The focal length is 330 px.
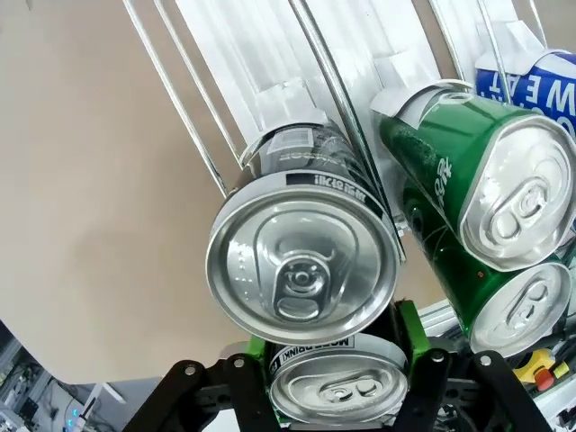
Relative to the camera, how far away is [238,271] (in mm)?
90

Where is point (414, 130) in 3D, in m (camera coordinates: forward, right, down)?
(0.122, 0.052, -0.036)

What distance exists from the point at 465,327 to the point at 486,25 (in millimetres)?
189

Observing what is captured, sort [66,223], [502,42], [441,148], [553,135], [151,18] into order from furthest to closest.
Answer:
[66,223] > [151,18] > [502,42] > [441,148] > [553,135]

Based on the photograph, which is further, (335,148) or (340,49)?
(340,49)

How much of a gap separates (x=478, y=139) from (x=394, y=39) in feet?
0.431

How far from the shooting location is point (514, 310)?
98 mm

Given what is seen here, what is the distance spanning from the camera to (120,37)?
0.606 feet

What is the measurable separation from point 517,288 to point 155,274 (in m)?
0.271

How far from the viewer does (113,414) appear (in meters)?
2.188

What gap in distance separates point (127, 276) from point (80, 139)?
0.436ft

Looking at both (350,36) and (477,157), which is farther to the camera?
(350,36)

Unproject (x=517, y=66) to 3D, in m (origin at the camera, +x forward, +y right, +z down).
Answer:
(0.130, 0.124, -0.083)

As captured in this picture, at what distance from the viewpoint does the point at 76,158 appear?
22.8cm

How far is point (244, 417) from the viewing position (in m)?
0.077

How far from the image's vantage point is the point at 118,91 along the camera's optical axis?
0.667 feet

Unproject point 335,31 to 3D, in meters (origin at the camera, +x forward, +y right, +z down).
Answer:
(0.176, 0.030, -0.115)

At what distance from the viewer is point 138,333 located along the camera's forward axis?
315mm

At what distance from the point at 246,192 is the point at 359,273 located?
3.8cm

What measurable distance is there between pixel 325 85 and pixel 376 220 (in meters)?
0.140

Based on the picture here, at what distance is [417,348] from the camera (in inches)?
3.97

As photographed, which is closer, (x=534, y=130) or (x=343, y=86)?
(x=534, y=130)

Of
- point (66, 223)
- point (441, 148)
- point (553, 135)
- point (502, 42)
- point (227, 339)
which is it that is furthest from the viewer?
point (227, 339)
